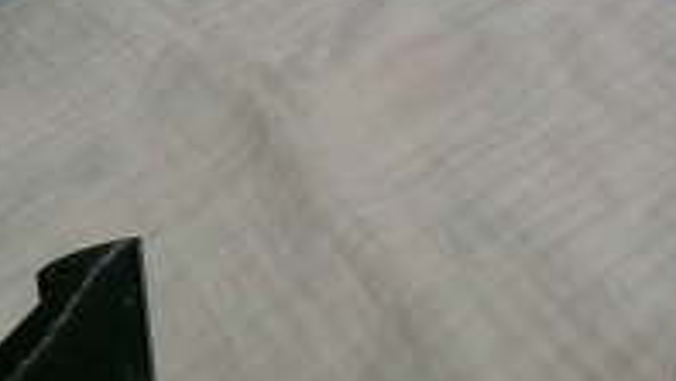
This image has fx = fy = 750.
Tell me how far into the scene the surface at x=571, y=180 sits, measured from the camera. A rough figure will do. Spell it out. twenty centimetres
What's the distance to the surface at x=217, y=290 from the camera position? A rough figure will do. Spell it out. nineteen centimetres
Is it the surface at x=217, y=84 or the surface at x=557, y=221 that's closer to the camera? the surface at x=557, y=221
